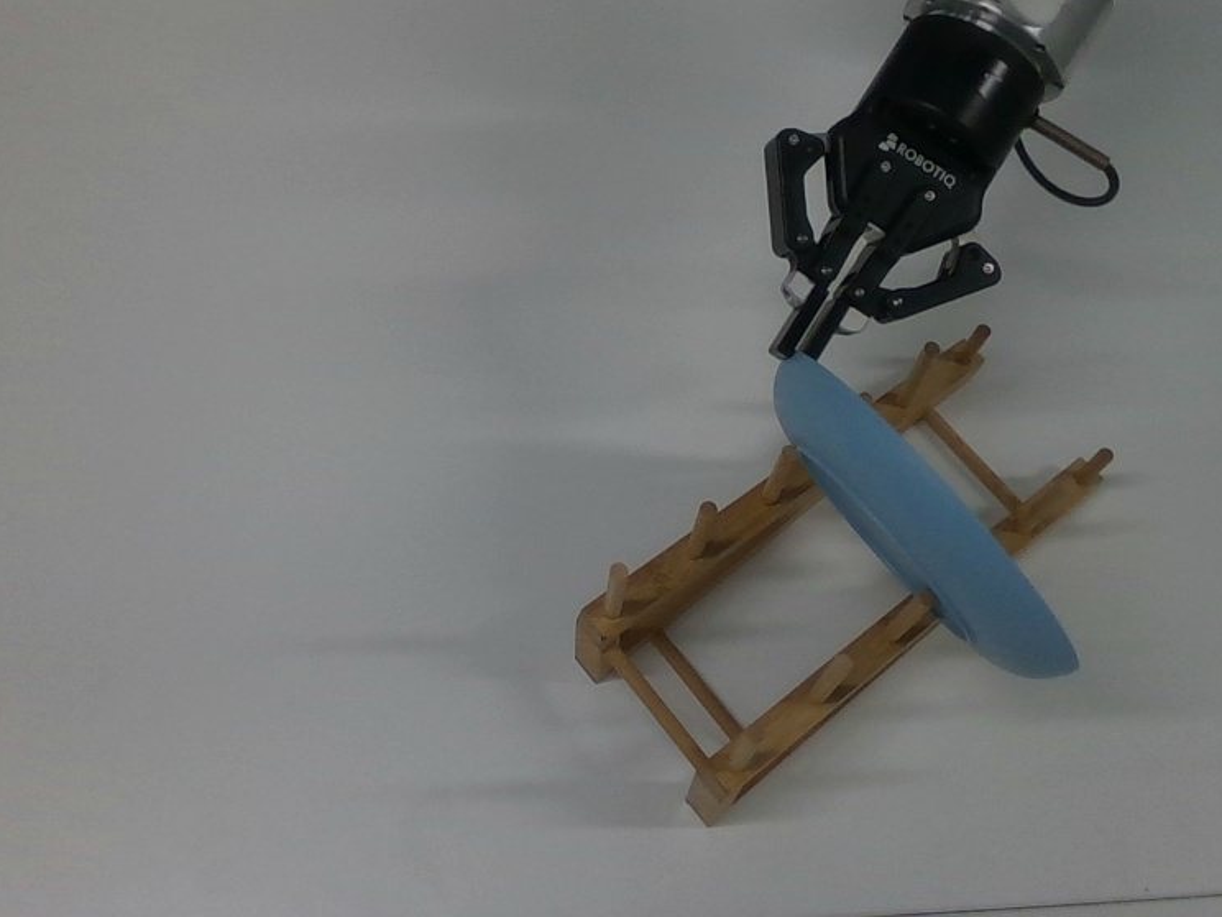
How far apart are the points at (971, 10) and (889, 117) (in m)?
0.06
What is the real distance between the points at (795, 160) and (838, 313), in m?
0.07
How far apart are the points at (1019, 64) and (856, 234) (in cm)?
11.1
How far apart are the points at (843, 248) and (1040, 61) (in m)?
0.13
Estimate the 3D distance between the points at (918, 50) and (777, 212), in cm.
10.2
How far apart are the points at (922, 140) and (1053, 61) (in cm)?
7.2
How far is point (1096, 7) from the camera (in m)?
0.71
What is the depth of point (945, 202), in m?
0.70
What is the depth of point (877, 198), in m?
0.69
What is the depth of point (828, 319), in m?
0.69
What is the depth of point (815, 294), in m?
0.69
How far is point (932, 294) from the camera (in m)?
0.70
